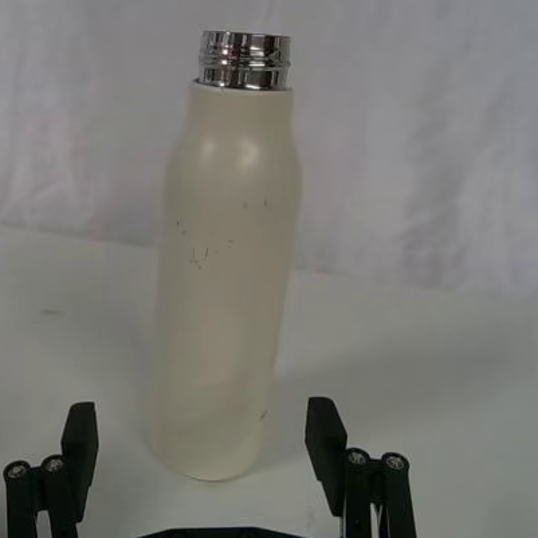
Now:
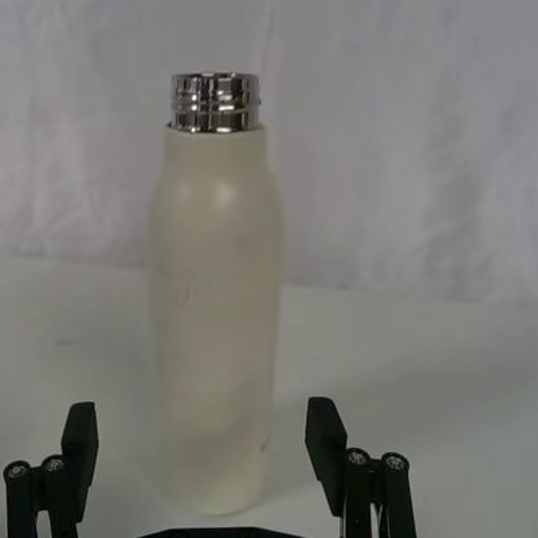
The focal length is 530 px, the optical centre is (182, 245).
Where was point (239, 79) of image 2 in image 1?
[272, 37]
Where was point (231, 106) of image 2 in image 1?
[262, 63]
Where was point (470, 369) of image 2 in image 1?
[448, 352]
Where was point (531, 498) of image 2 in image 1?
[510, 469]
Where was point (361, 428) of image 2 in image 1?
[348, 403]
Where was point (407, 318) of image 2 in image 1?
[386, 303]
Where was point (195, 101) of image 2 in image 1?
[226, 55]
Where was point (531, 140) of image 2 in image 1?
[512, 136]
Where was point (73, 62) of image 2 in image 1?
[64, 29]
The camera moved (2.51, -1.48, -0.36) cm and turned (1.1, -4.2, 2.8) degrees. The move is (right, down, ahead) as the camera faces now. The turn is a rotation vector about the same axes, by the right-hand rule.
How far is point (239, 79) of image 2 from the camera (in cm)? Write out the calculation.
Match in image 1: (272, 37)
Lens distortion: small
Corrected for the turn = (272, 37) rotated by (-1.1, 4.2, -2.8) degrees = (302, 41)
Shift in x = 302 - 239 = 63 px
Pixels from centre = 302 - 182 = 120 px
Depth = (focal length * move right - pixels from centre * move ahead) / shift = (530 * 2.51 - 120 * (-0.36)) / 63 = (1330.3 - (-43.2)) / 63 = 1373.5 / 63 = 21.8 cm
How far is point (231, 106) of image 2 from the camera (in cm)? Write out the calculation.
Match in image 1: (262, 63)
Lens distortion: small
Corrected for the turn = (262, 63) rotated by (-1.1, 4.2, -2.8) degrees = (293, 67)
Shift in x = 293 - 231 = 62 px
Pixels from centre = 293 - 182 = 111 px
Depth = (focal length * move right - pixels from centre * move ahead) / shift = (530 * 2.51 - 111 * (-0.36)) / 62 = (1330.3 - (-39.96)) / 62 = 1370.26 / 62 = 22.1 cm
